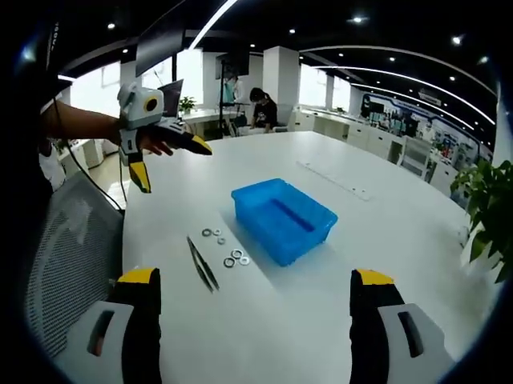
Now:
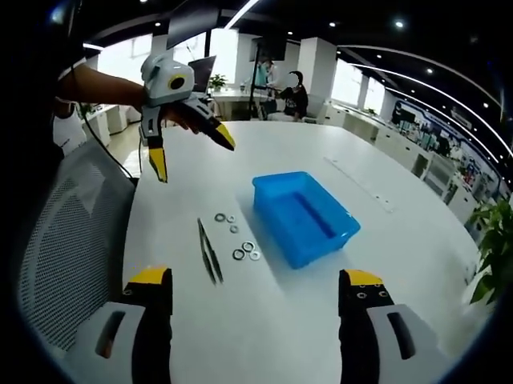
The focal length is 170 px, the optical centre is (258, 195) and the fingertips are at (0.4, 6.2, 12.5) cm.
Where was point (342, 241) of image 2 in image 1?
[324, 234]
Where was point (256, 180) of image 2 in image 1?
[235, 193]
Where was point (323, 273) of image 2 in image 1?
[311, 266]
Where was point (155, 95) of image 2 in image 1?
[133, 118]
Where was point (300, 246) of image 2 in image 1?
[285, 246]
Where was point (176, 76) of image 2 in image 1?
[150, 98]
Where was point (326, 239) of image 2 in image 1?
[307, 235]
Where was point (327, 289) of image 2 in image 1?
[317, 280]
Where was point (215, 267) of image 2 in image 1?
[210, 277]
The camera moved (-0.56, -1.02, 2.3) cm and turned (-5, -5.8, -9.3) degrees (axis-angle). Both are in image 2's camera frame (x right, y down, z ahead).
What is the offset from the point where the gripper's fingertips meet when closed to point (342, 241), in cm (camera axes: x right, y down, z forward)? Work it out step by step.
Match in image 1: (324, 234)
Lens distortion: too large to triangulate
Estimated depth ≈ 21.2 cm
Right of the camera ≈ 11.9 cm
Down from the camera ≈ 6.4 cm
From the fingertips = (right, down, depth) - fingertips = (11.9, 6.4, 21.2) - (0.4, 6.2, 12.5) = (11.5, 0.2, 8.7) cm
Between the fingers? no
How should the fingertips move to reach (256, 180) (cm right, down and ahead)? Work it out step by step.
Match in image 1: (235, 193)
Lens distortion: small
With the camera's turn undone = (235, 193) rotated by (5, 5.8, 9.3) degrees = (254, 176)
Disparity in y = 176 - 180 = -4 px, too small to triangulate
Estimated depth ≈ 29.6 cm
Right of the camera ≈ -0.2 cm
Down from the camera ≈ -2.7 cm
From the fingertips = (right, down, depth) - fingertips = (-0.2, -2.7, 29.6) - (0.4, 6.2, 12.5) = (-0.6, -8.9, 17.1) cm
Between the fingers? no
